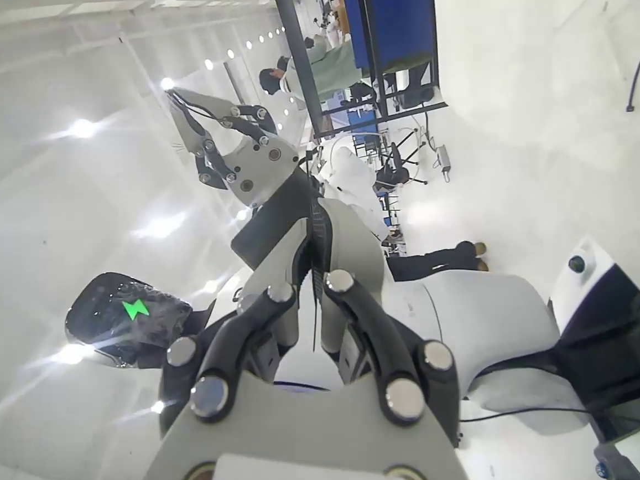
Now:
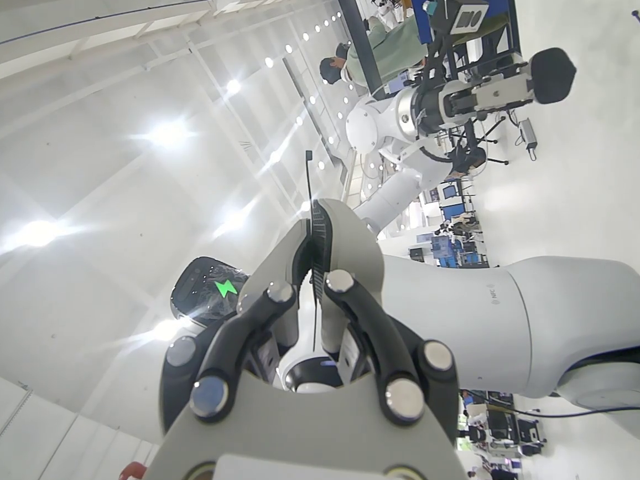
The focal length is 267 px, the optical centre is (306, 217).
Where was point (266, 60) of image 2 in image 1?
[206, 62]
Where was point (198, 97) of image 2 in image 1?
[127, 91]
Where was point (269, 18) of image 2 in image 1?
[211, 20]
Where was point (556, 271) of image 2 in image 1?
[464, 283]
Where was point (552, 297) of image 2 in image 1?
[462, 308]
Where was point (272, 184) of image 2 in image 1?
[206, 191]
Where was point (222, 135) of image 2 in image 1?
[153, 135]
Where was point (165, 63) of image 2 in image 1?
[89, 50]
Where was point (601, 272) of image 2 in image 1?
[502, 284]
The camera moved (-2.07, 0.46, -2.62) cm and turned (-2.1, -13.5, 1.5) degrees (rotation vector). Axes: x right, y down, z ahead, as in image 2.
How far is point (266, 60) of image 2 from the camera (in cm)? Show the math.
Same point in image 1: (206, 62)
Lens distortion: small
Without the rotation = (206, 62) rotated by (2.1, 13.5, -1.5) degrees = (268, 60)
Parallax in x = 268 - 266 = 2 px, too small to triangulate
Depth by eye ≈ 501.4 cm
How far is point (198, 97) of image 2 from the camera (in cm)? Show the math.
Same point in image 1: (127, 91)
Lens distortion: too large to triangulate
Depth by eye ≈ 375.9 cm
